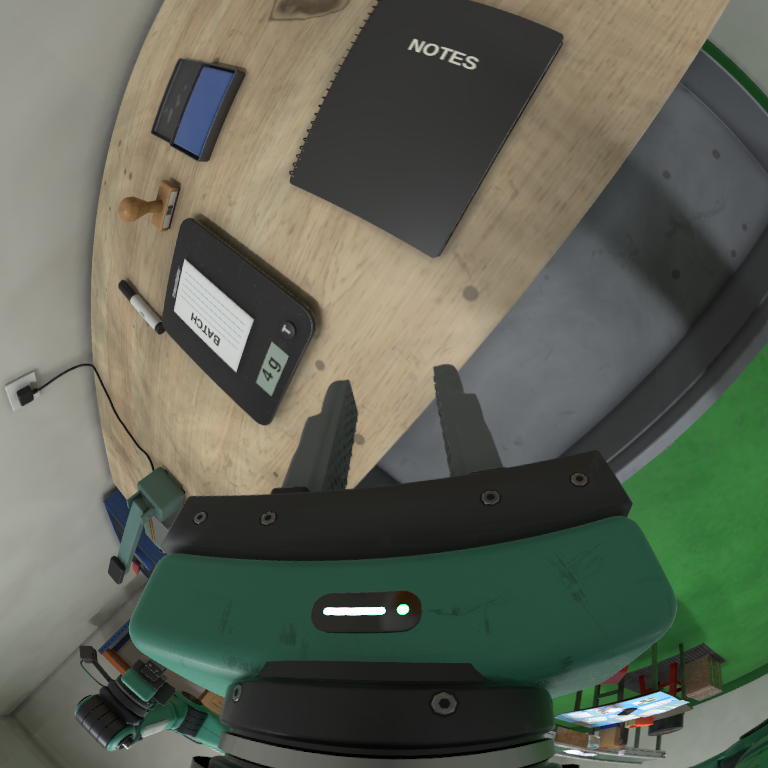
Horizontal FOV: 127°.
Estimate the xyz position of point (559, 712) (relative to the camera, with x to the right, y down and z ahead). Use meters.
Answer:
(1.963, 3.675, 2.246)

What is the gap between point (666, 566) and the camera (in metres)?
1.170

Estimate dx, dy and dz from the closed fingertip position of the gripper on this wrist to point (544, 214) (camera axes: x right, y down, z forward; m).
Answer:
(0.109, -0.123, 0.042)

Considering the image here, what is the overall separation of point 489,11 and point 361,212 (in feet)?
0.657

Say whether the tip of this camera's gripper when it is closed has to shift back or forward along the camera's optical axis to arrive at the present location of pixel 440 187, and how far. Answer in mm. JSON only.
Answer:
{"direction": "forward", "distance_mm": 53}

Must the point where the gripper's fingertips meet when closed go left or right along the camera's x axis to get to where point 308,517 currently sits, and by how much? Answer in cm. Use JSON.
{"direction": "left", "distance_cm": 2.2}

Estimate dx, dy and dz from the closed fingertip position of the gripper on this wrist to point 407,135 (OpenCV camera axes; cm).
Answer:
(1.2, -18.6, 4.4)

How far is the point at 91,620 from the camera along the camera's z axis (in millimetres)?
1368

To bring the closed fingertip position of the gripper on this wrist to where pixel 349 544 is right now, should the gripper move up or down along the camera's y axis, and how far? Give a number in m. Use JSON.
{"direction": "down", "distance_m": 0.029}

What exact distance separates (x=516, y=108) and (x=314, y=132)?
16.1cm

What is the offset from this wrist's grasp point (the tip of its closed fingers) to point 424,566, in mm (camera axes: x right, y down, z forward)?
(2, 30, -109)

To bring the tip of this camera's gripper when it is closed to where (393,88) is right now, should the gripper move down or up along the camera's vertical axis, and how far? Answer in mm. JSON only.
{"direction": "up", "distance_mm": 226}

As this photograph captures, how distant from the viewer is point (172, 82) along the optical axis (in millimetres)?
258

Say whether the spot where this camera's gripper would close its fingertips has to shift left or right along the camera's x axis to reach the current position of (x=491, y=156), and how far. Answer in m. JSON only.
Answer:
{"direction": "right", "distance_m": 0.069}

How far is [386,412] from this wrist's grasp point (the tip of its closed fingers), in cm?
16.8

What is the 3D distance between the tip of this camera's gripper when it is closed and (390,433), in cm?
18.1

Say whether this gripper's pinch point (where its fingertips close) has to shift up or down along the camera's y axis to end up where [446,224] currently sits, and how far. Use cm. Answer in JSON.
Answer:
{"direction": "up", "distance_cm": 11.8}

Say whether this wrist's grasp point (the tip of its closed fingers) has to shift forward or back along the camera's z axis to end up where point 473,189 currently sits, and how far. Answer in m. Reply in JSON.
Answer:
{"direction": "forward", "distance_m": 0.045}

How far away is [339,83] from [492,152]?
0.140m

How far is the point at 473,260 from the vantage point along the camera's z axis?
24.2cm
